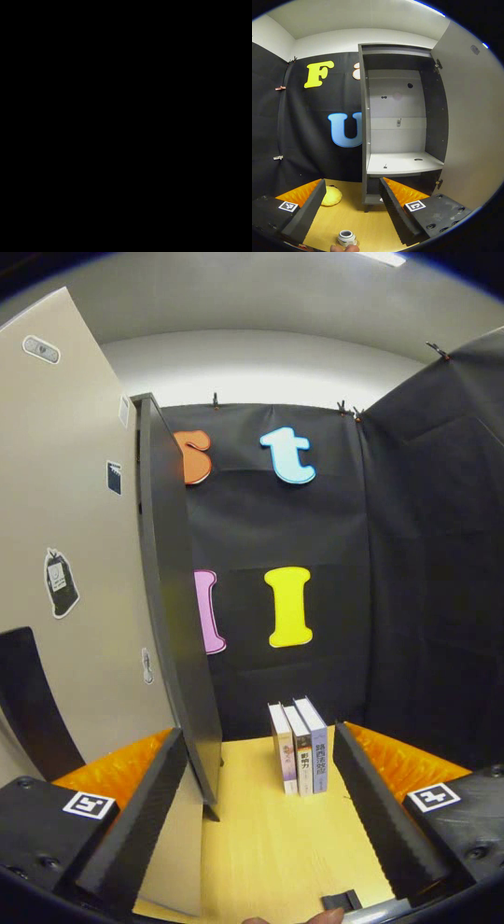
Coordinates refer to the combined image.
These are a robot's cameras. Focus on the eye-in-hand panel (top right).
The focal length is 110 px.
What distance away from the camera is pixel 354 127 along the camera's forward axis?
85.1 centimetres

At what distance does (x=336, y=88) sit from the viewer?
0.835 meters

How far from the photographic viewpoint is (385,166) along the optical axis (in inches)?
18.22

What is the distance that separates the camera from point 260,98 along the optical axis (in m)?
0.477

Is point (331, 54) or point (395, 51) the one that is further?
point (331, 54)

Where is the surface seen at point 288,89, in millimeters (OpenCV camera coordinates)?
(-848, -428, 783)

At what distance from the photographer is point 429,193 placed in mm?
446

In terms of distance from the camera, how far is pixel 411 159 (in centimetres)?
54.6

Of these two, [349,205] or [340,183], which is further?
[340,183]

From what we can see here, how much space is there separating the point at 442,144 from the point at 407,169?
0.731 ft

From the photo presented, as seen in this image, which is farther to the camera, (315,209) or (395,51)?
(395,51)

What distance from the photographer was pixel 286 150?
754mm

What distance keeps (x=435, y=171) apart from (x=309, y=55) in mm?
1584

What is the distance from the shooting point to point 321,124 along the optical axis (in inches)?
32.39

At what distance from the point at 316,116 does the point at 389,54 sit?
0.757 metres

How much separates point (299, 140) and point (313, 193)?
0.945m

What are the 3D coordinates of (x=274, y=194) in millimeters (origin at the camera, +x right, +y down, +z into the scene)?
(-838, 698, 468)
